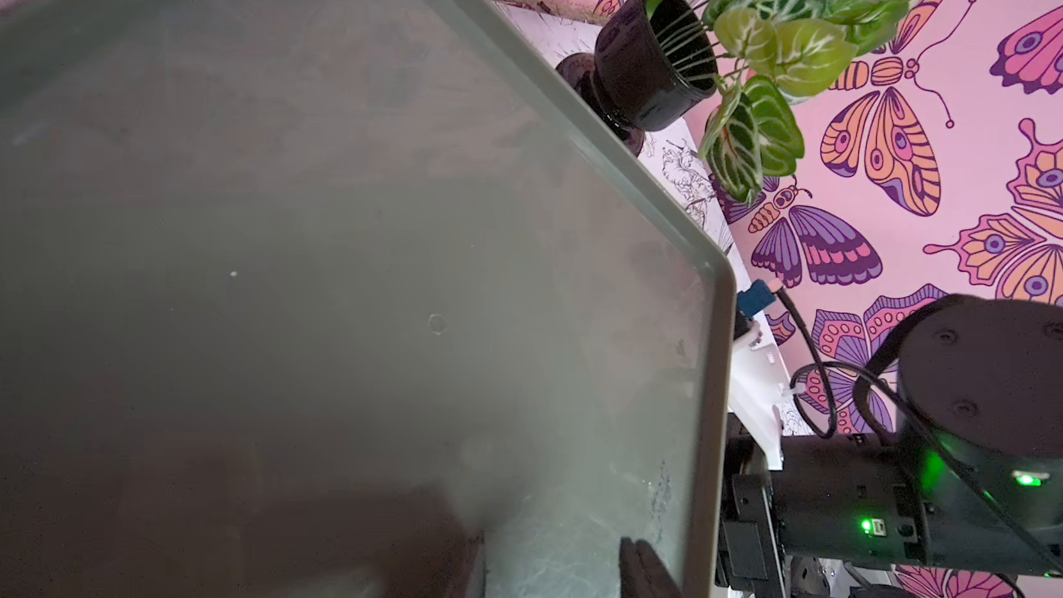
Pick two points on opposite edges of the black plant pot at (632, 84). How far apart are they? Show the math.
Real size ≈ 8.6 cm
Opposite edges: (608, 22), (689, 109)
Size in the image = √((689 − 608)² + (109 − 22)²) = 119 px
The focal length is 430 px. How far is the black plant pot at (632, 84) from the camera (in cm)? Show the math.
Distance from the camera = focal length × real size ÷ size in the image = 430 × 8.6 ÷ 119 = 31.1 cm
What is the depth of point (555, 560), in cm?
11.2
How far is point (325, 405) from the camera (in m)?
0.09
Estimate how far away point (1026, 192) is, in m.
0.49
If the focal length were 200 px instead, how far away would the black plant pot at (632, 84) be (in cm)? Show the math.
Distance from the camera = focal length × real size ÷ size in the image = 200 × 8.6 ÷ 119 = 14.5 cm
